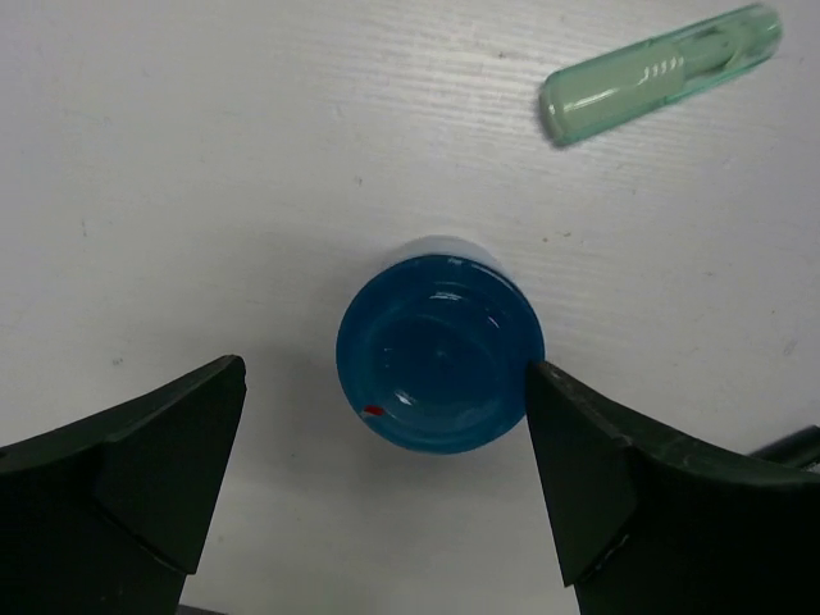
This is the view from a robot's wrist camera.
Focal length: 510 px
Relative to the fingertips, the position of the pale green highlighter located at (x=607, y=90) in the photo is higher.
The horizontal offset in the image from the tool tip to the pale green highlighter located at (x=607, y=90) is 8.1 centimetres to the right.
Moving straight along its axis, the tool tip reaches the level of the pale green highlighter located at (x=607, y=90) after 9.8 centimetres.
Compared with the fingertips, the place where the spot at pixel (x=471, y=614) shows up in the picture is lower.
